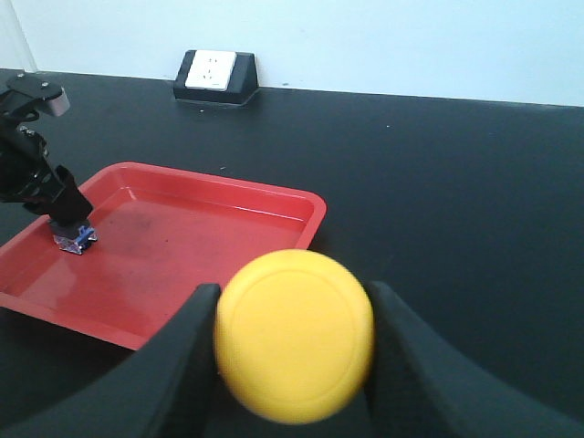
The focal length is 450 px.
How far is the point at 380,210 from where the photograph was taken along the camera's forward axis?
0.576 meters

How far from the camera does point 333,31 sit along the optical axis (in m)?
0.821

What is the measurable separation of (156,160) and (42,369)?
0.371 metres

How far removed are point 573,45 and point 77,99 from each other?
0.915 m

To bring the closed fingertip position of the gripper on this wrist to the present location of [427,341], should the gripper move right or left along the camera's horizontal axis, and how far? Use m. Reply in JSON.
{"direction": "right", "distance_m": 0.025}

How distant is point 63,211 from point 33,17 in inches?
28.72

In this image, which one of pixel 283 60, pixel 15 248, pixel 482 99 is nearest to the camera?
pixel 15 248

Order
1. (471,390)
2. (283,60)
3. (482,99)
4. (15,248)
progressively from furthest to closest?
1. (283,60)
2. (482,99)
3. (15,248)
4. (471,390)

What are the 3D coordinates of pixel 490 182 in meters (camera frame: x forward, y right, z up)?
(0.613, 0.269, 0.031)

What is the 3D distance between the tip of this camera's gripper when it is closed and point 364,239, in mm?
422

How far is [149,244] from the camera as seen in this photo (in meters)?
0.547

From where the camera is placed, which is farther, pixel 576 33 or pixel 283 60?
pixel 283 60

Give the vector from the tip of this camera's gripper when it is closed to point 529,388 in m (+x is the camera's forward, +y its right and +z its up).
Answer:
(0.256, 0.197, -0.122)

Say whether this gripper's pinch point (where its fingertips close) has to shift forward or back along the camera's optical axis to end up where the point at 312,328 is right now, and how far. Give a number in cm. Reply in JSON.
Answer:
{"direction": "back", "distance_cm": 2.8}

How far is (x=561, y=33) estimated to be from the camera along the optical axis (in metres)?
0.716

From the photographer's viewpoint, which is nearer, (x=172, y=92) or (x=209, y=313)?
(x=209, y=313)

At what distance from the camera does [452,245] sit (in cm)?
51.7

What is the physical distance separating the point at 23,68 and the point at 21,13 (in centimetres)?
14.2

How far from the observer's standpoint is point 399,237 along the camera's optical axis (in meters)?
0.533

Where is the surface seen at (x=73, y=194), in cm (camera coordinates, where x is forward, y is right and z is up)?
(50.1, -23.9, 1.1)

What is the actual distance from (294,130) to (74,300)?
435mm

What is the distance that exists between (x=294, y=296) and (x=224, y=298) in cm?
1.7

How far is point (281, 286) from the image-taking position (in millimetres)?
107

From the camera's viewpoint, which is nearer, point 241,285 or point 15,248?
point 241,285

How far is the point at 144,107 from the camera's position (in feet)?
2.904

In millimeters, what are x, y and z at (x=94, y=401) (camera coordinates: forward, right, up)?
(69, -30, -30)

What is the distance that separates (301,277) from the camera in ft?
0.354
